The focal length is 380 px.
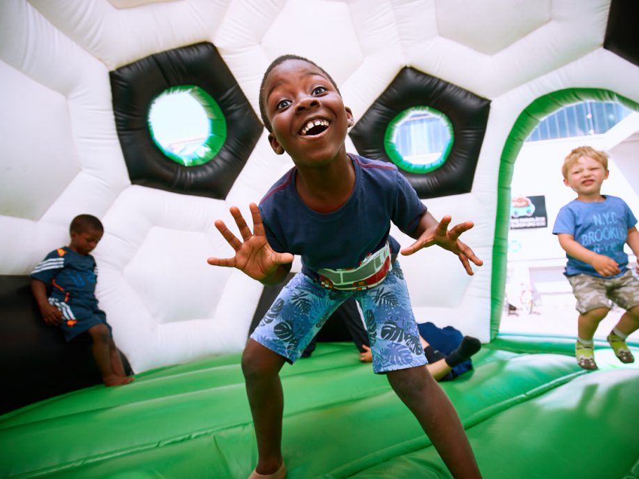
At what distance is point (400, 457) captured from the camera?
0.77m

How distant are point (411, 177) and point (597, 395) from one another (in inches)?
56.0

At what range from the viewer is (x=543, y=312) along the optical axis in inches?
211

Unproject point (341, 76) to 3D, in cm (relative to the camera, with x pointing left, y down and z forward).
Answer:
(-13, -93, 217)

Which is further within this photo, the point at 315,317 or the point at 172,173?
the point at 172,173

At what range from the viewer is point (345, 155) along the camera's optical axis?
783mm

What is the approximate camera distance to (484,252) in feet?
6.70

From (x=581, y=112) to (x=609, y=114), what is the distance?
0.45 metres

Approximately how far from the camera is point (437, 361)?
129 centimetres

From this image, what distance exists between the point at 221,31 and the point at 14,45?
91 centimetres

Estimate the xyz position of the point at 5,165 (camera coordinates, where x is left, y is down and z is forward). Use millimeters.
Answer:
(1185, -281, 1493)

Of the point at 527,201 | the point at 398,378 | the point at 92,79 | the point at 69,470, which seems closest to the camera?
the point at 398,378

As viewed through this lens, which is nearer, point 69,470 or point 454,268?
point 69,470

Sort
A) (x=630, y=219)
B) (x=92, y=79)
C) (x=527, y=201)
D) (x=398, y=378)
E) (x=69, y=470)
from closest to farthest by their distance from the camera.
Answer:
(x=398, y=378), (x=69, y=470), (x=630, y=219), (x=92, y=79), (x=527, y=201)

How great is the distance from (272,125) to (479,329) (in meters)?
1.70

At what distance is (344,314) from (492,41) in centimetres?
162

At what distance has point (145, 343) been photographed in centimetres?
180

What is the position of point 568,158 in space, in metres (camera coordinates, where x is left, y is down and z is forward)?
(-1.02, -0.33, 1.52)

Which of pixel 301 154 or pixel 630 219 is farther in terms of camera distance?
pixel 630 219

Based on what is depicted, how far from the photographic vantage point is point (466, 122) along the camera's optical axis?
2.09 metres

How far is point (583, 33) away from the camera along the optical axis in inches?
68.8

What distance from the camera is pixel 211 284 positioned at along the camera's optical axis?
2032mm

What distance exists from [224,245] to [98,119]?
2.72 ft
